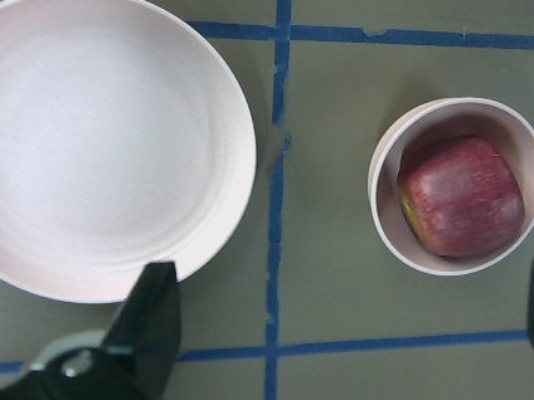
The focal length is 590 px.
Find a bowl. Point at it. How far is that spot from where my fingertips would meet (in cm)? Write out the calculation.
Where the fingertips would meet: at (352, 274), depth ≈ 15.9 cm
Bowl: at (485, 123), depth ≈ 40.1 cm
Forward = object depth - fingertip depth = 40.1 - 15.9 = 24.2 cm
Right of the fingertips ≈ 10.8 cm
Down from the fingertips ≈ -4.4 cm
Total distance = sqrt(forward^2 + right^2 + down^2) = sqrt(24.2^2 + 10.8^2 + (-4.4)^2) = 26.9 cm
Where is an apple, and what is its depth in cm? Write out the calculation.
Pixel: (460, 193)
Edge pixels: (441, 141), (479, 253)
Span in pixels = sqrt((479 - 441)^2 + (253 - 141)^2) = 118 px
Physical span ≈ 7.6 cm
Depth = focal length * physical span / span in pixels = 590 * 7.6 / 118 = 38.0 cm
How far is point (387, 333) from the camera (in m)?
0.462
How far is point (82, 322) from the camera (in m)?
0.415
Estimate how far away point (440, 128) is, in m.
0.410
